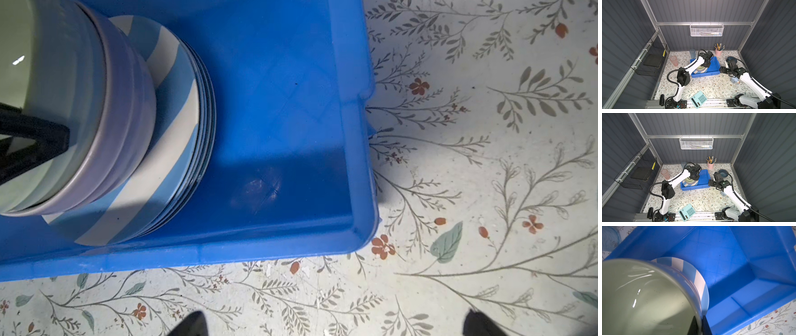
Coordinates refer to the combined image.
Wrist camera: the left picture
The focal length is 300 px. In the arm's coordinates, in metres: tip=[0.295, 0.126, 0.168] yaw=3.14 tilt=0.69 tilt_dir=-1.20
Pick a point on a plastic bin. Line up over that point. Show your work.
Plastic bin: at (296, 34)
Spot straight below the gripper: (392, 256)
Error right in the picture ≈ -0.081 m
Error up in the picture ≈ 0.189 m
Picture right, in the arm's axes = (cos(yaw), sin(yaw)) = (cos(3.14), sin(3.14)) = (-1.000, 0.002)
Picture up, in the arm's axes = (-sin(yaw), cos(yaw)) = (-0.002, -1.000)
Move = error right × picture right + error up × picture up = -0.081 × (-1.000, 0.002) + 0.189 × (-0.002, -1.000) = (0.081, -0.189) m
Goal = tip + move = (0.295, 0.126) + (0.081, -0.189) = (0.376, -0.063) m
Length of the move = √(0.081² + (-0.189)²) = 0.206 m
Lined up to begin with (within 0.02 m)? 0.206 ≥ 0.02, so no
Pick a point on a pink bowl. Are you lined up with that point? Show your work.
Pink bowl: at (123, 118)
Spot straight below the gripper: (392, 256)
Error right in the picture ≈ -0.171 m
Error up in the picture ≈ 0.096 m
Picture right, in the arm's axes = (cos(yaw), sin(yaw)) = (cos(3.14), sin(3.14)) = (-1.000, 0.002)
Picture up, in the arm's axes = (-sin(yaw), cos(yaw)) = (-0.002, -1.000)
Move = error right × picture right + error up × picture up = -0.171 × (-1.000, 0.002) + 0.096 × (-0.002, -1.000) = (0.171, -0.096) m
Goal = tip + move = (0.295, 0.126) + (0.171, -0.096) = (0.466, 0.030) m
Length of the move = √(0.171² + (-0.096)²) = 0.196 m
Lined up (within 0.02 m)? 0.196 ≥ 0.02, so no
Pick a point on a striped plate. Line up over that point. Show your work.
Striped plate: at (170, 81)
Spot straight below the gripper: (392, 256)
Error right in the picture ≈ -0.186 m
Error up in the picture ≈ 0.144 m
Picture right, in the arm's axes = (cos(yaw), sin(yaw)) = (cos(3.14), sin(3.14)) = (-1.000, 0.002)
Picture up, in the arm's axes = (-sin(yaw), cos(yaw)) = (-0.002, -1.000)
Move = error right × picture right + error up × picture up = -0.186 × (-1.000, 0.002) + 0.144 × (-0.002, -1.000) = (0.186, -0.144) m
Goal = tip + move = (0.295, 0.126) + (0.186, -0.144) = (0.481, -0.018) m
Length of the move = √(0.186² + (-0.144)²) = 0.235 m
Lined up to begin with (within 0.02 m)? 0.235 ≥ 0.02, so no
